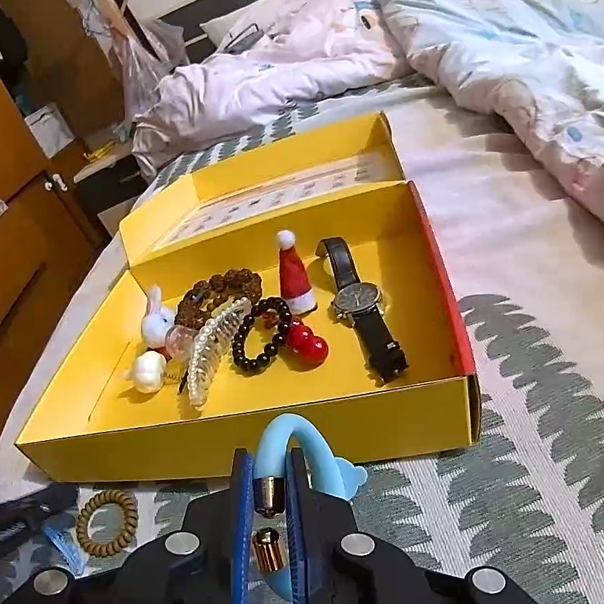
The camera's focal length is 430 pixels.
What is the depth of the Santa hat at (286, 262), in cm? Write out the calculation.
Real size ≈ 6.6 cm
Edges: (277, 234), (303, 314)
Size in the image = √((303 − 277)² + (314 − 234)²) = 84 px
Depth = focal length × real size / size in the image = 430 × 6.6 / 84 = 33.8 cm
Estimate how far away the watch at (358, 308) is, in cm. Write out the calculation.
Real size ≈ 3.4 cm
Edges: (343, 319), (381, 294)
Size in the image = √((381 − 343)² + (319 − 294)²) = 45 px
Depth = focal length × real size / size in the image = 430 × 3.4 / 45 = 32.5 cm
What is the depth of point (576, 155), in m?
0.296
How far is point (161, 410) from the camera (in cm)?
33.3
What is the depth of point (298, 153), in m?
0.589
